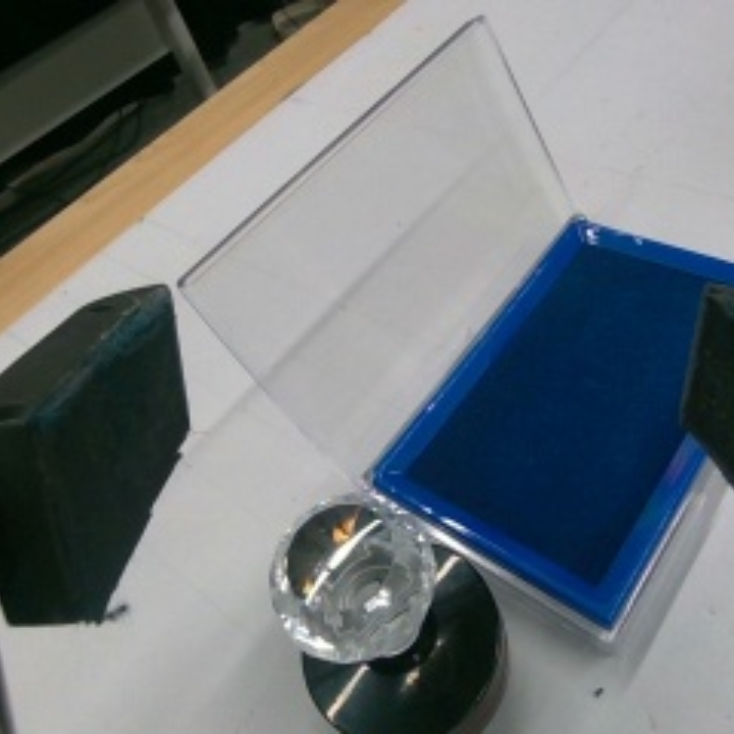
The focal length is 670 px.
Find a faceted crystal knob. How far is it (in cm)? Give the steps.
Position in the image: (353, 570)
Endpoints: (351, 496), (351, 662)
Apparent span = 662 − 496 = 166 px
Real span ≈ 3.2 cm
Distance from the camera = focal length × real span ÷ apparent span = 670 × 3.2 ÷ 166 = 12.9 cm
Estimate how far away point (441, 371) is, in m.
0.24
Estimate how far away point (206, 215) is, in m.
0.35
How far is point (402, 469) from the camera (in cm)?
20.7
